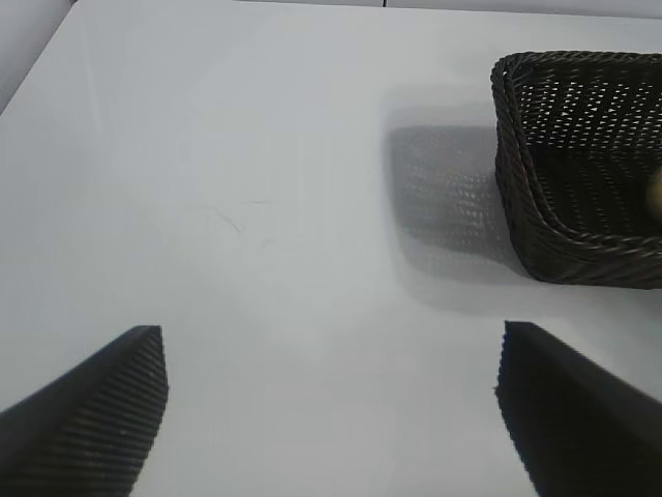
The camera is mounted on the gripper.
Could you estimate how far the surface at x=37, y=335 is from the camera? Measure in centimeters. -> Close to 37.1 centimeters.
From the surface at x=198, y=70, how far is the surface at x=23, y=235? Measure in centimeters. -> Around 24.9 centimeters.
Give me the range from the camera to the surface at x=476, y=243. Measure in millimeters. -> Maybe 443 millimeters.
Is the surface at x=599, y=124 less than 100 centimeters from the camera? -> Yes.
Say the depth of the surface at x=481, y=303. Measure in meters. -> It's roughly 0.406 meters from the lens.
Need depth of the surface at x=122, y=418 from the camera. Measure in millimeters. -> Somewhere near 95 millimeters.
